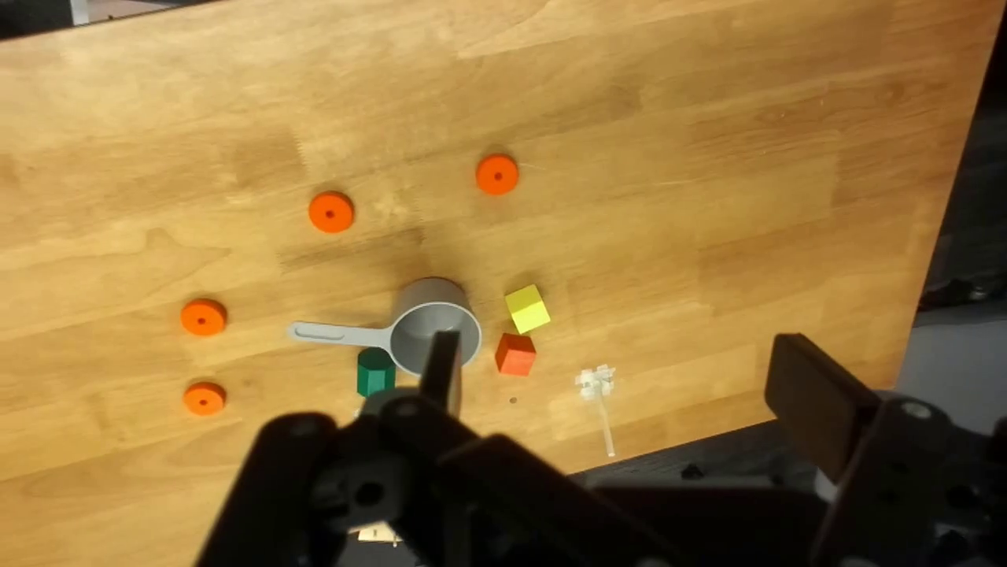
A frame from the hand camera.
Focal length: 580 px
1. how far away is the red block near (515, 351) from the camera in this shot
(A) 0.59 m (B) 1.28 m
A
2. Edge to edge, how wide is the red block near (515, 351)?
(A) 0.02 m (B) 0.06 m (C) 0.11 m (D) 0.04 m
D
